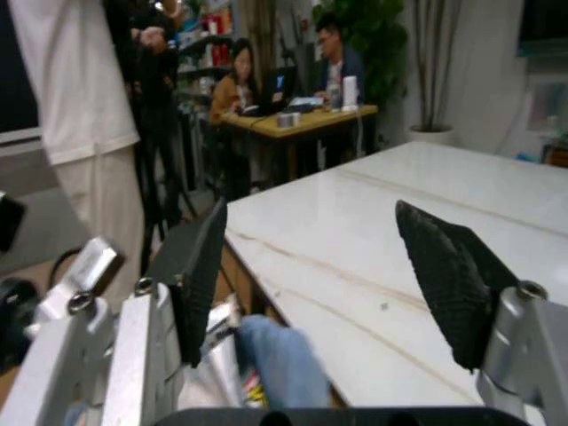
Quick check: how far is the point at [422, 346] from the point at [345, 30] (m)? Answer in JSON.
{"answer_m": 2.609}
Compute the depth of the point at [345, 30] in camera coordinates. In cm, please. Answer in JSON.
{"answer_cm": 255.2}
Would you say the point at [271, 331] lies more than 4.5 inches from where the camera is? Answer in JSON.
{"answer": true}
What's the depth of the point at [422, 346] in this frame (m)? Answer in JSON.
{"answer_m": 0.348}
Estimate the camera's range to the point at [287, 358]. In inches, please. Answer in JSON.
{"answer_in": 9.3}
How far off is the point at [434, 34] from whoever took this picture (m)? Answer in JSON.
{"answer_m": 2.268}
